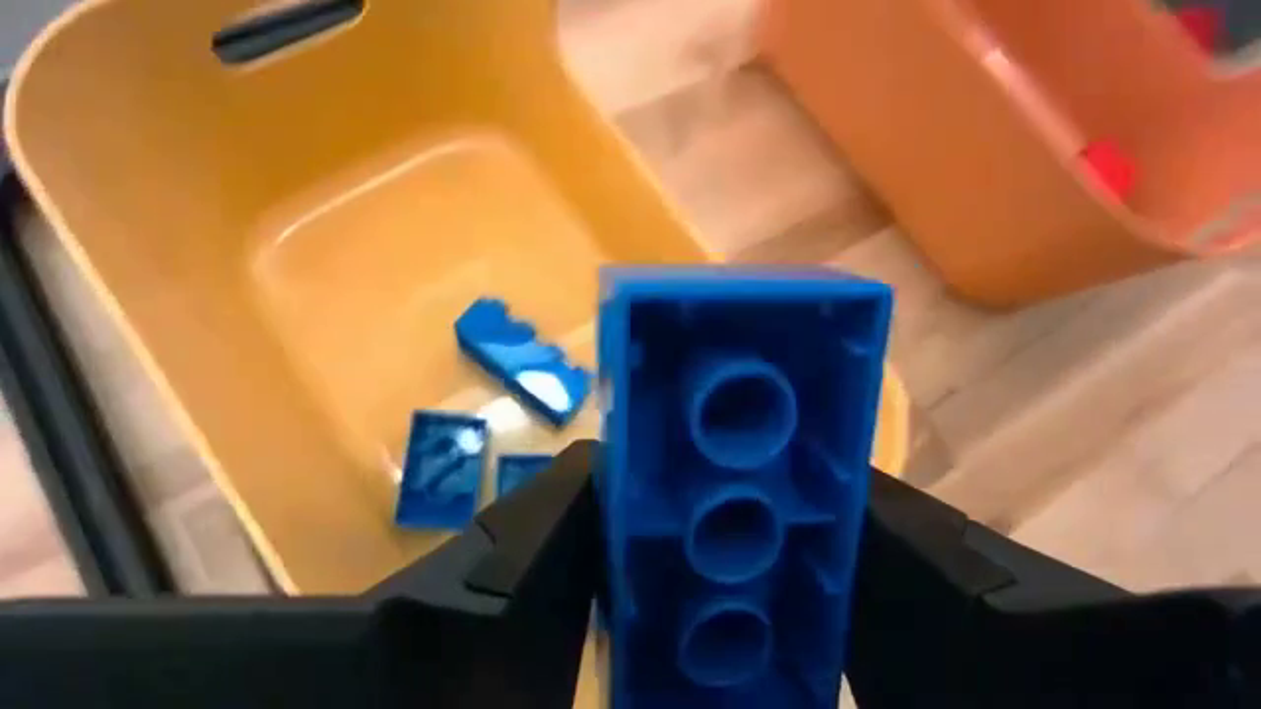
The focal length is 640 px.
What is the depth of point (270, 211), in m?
0.295
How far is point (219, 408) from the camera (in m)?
0.197
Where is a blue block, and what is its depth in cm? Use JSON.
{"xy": [739, 463], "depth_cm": 7.5}
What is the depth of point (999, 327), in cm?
36.4
